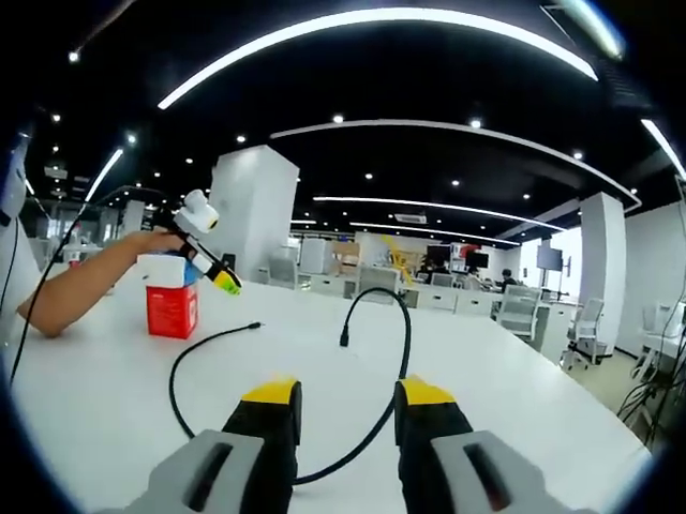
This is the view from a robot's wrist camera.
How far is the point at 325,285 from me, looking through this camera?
247.5 centimeters
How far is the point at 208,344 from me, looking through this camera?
32.1 centimeters
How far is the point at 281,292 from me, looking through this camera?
94.3 centimeters
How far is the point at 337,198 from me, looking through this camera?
512.7 centimeters
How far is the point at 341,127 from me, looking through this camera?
274.7 centimeters
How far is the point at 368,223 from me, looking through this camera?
571.5 centimeters
